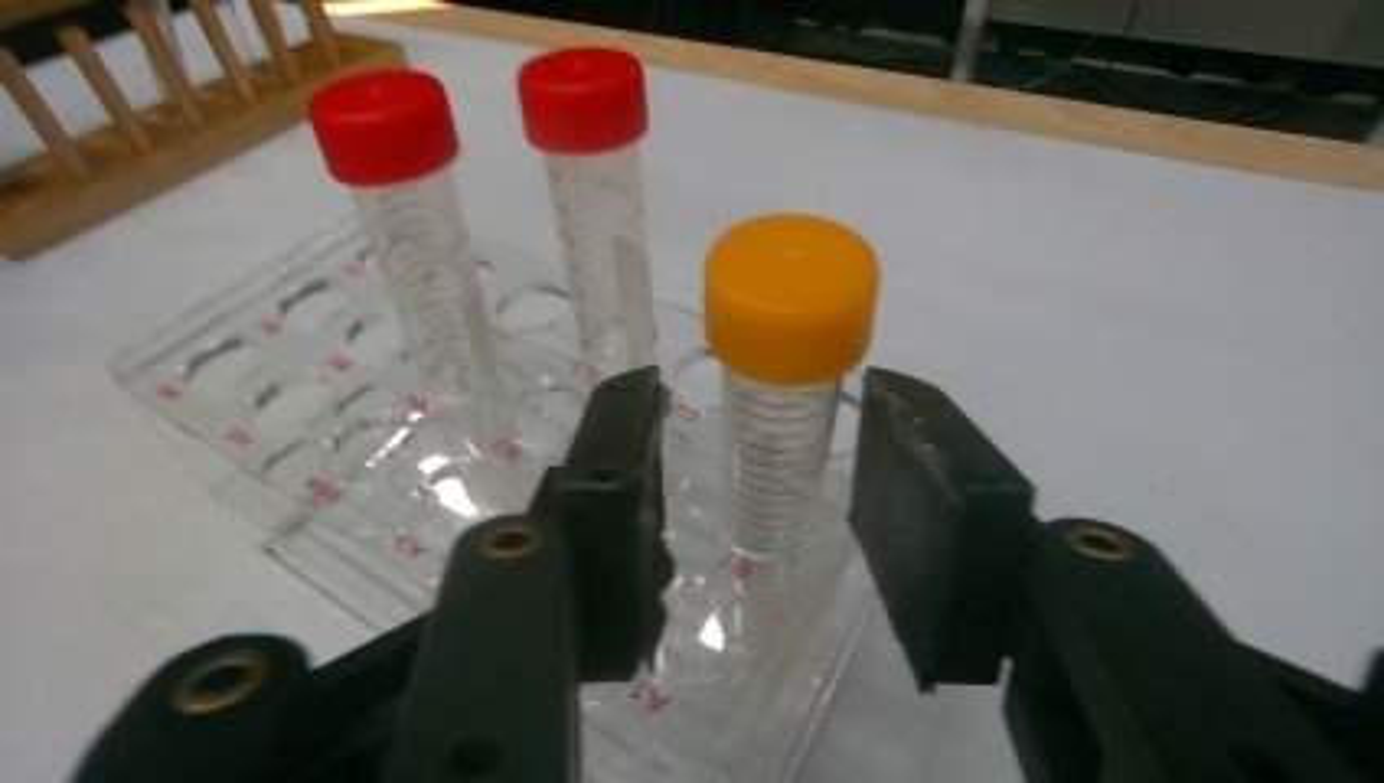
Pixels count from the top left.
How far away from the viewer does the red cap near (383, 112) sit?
roughly 104 mm
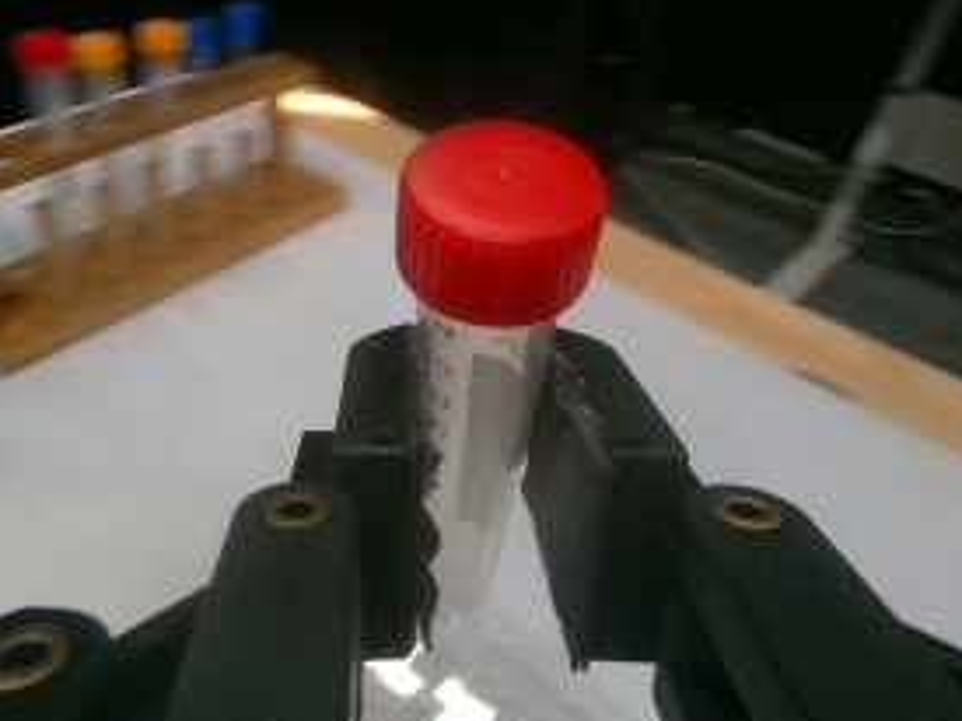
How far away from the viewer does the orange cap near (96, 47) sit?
roughly 369 mm
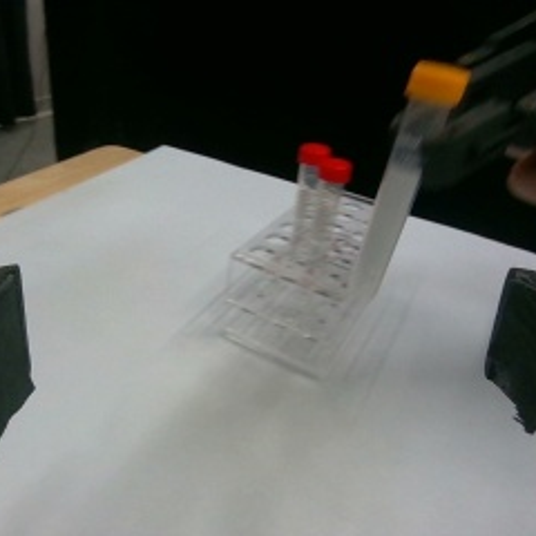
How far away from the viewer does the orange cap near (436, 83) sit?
roughly 188 mm
